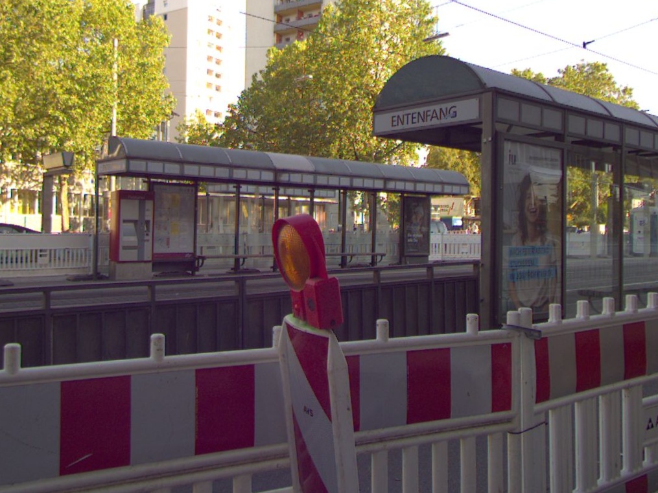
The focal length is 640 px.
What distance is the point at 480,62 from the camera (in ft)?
23.3

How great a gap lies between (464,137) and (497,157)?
2055mm

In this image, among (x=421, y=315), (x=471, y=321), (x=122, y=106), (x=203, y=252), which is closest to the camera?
(x=421, y=315)

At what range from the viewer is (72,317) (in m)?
9.13

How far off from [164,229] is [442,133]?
8.62 metres

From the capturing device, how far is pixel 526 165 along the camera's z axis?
7.04 metres

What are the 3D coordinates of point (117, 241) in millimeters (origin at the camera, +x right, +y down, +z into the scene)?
(-4737, -90, 13859)

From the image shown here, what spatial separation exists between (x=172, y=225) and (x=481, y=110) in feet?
33.8

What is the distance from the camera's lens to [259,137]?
5395 cm

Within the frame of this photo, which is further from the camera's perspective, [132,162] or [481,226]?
[132,162]

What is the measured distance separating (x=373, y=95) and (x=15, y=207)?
47.6m

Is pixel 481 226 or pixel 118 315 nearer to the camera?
pixel 481 226

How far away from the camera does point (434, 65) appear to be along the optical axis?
22.9 feet

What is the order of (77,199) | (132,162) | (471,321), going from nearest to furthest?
(471,321)
(132,162)
(77,199)

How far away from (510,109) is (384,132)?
1.60 metres

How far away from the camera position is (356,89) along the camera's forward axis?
42.8m

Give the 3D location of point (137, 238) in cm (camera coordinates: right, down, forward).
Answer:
(-438, -17, 1417)

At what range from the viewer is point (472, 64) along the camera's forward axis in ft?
22.8

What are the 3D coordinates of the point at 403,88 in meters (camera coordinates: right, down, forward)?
(0.84, -1.74, 7.34)

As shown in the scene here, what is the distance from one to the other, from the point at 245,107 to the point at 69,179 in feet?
51.0

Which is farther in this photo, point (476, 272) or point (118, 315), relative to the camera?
point (118, 315)

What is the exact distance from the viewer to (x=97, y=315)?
935 cm

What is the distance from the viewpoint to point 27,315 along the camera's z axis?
30.3 feet
